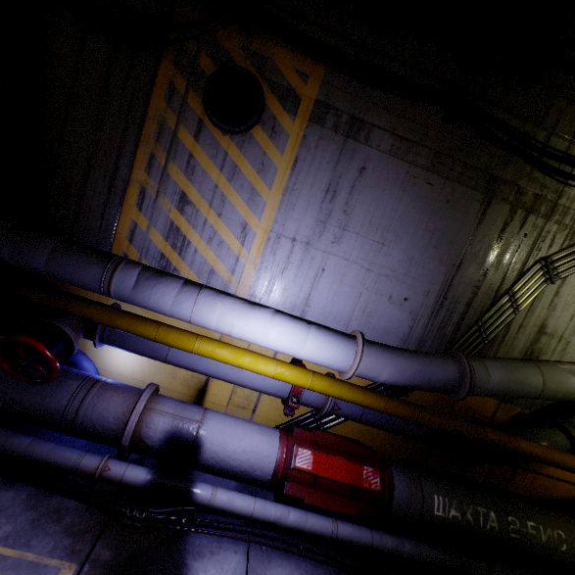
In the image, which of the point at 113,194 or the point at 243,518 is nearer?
the point at 243,518

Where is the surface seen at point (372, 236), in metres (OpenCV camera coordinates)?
(1.27, -0.76, 4.75)

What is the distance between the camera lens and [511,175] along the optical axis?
4720 millimetres

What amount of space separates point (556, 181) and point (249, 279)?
15.7 feet

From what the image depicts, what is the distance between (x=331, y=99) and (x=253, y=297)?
2993 millimetres

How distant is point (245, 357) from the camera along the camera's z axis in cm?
384

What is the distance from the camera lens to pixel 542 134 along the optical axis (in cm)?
465

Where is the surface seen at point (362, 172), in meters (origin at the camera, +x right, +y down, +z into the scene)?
(1.08, -1.65, 4.58)

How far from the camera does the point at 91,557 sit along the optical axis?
2760mm

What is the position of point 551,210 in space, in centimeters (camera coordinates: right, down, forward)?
(400, -117, 484)

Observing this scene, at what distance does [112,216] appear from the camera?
4.47m

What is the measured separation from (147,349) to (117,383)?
59 cm

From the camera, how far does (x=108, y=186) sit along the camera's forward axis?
440cm

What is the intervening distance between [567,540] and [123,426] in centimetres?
633

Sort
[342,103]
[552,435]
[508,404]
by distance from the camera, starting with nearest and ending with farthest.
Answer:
[342,103]
[552,435]
[508,404]

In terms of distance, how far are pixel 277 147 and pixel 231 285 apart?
6.84 feet

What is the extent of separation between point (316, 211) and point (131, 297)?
275 cm

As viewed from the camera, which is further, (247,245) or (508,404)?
(508,404)

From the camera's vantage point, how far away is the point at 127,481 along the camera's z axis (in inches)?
132

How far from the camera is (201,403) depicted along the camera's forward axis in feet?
16.5

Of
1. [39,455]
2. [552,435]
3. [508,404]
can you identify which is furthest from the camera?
[508,404]

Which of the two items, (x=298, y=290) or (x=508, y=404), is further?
(x=508, y=404)

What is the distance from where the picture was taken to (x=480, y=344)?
5092 mm
